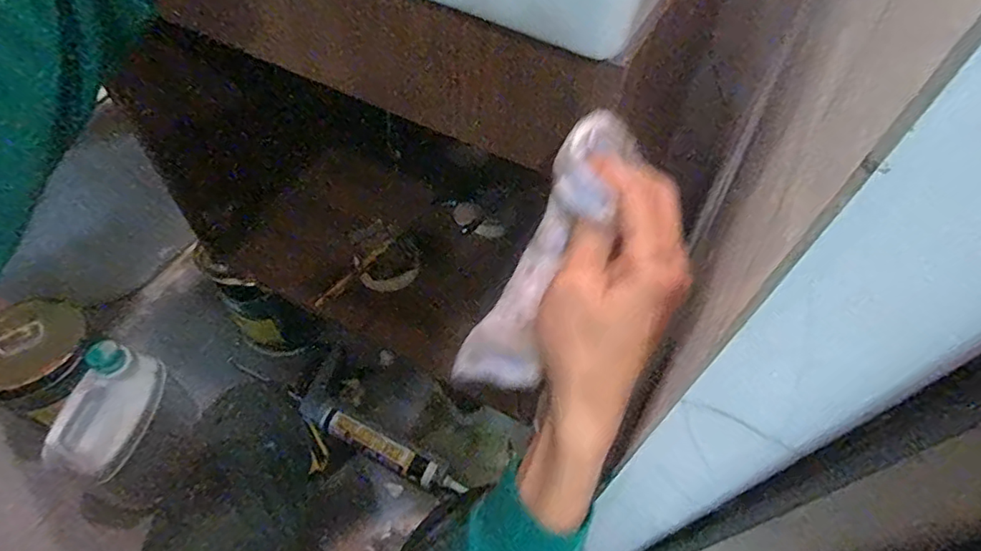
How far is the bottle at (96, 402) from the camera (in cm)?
77.1
